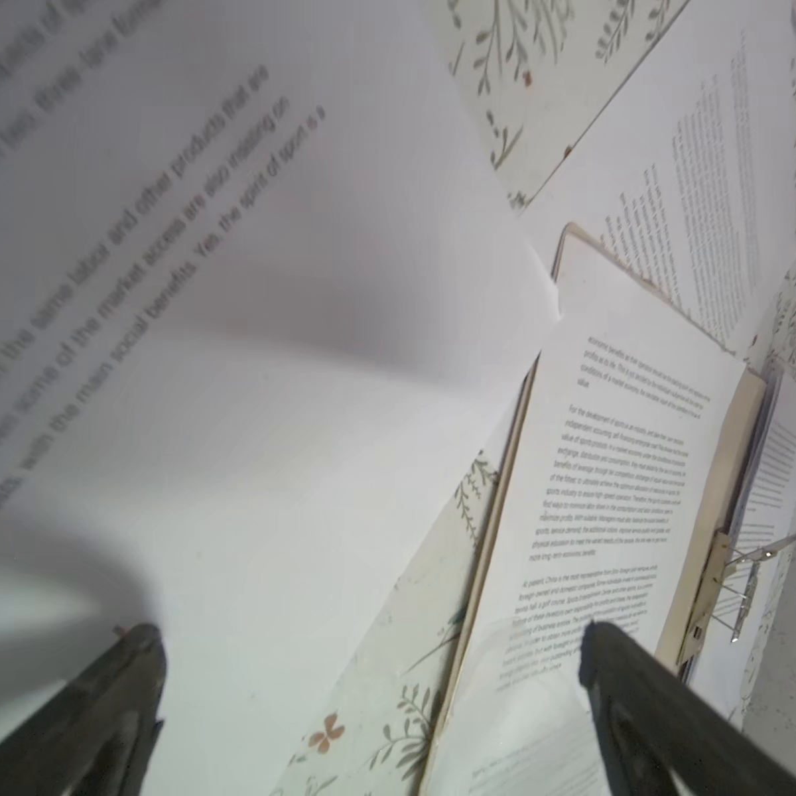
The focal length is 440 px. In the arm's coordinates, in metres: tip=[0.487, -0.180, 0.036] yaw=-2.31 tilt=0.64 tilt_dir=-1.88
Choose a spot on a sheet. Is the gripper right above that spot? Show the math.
Sheet: pixel (636, 383)
Going straight down, the gripper lands at: (304, 567)
Gap right in the picture ~ 0.180 m
Gap up in the picture ~ 0.029 m
Picture right, in the arm's axes = (cos(yaw), sin(yaw)) = (cos(-2.31), sin(-2.31)) = (-0.674, -0.739)
Picture up, in the arm's axes = (-sin(yaw), cos(yaw)) = (0.739, -0.674)
Move = gap right * picture right + gap up * picture up = 0.180 * (-0.674, -0.739) + 0.029 * (0.739, -0.674) = (-0.100, -0.153) m
Target = tip + move = (0.487, -0.180) + (-0.100, -0.153) = (0.387, -0.333) m
Length of the move = sqrt((-0.100)**2 + (-0.153)**2) = 0.183 m
Lined up (within 0.02 m)? 0.183 >= 0.02, so no
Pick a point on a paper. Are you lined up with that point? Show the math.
Paper: pixel (172, 308)
Going straight down, the gripper lands at: (304, 567)
Gap right in the picture ~ -0.027 m
Gap up in the picture ~ 0.066 m
Picture right, in the arm's axes = (cos(yaw), sin(yaw)) = (cos(-2.31), sin(-2.31)) = (-0.674, -0.739)
Picture up, in the arm's axes = (-sin(yaw), cos(yaw)) = (0.739, -0.674)
Move = gap right * picture right + gap up * picture up = -0.027 * (-0.674, -0.739) + 0.066 * (0.739, -0.674) = (0.067, -0.025) m
Target = tip + move = (0.487, -0.180) + (0.067, -0.025) = (0.554, -0.205) m
Length of the move = sqrt(0.067**2 + (-0.025)**2) = 0.072 m
Lined up (within 0.02 m)? 0.072 >= 0.02, so no
